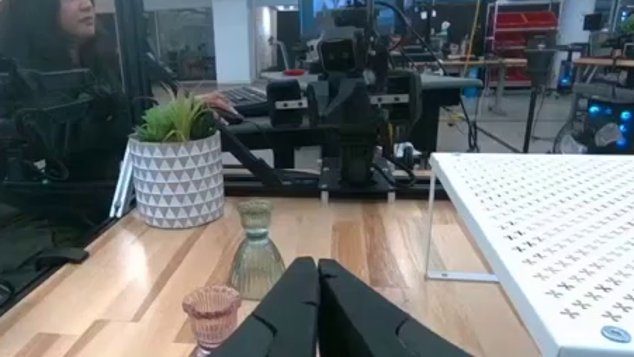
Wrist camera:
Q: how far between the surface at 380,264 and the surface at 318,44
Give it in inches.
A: 11.0 inches
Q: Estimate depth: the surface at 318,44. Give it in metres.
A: 0.577 metres
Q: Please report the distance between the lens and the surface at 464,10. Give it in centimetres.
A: 404.3 centimetres
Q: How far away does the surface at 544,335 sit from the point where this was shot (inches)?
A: 7.3 inches
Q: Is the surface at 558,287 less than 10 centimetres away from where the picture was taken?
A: no
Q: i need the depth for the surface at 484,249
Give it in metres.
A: 0.276 metres
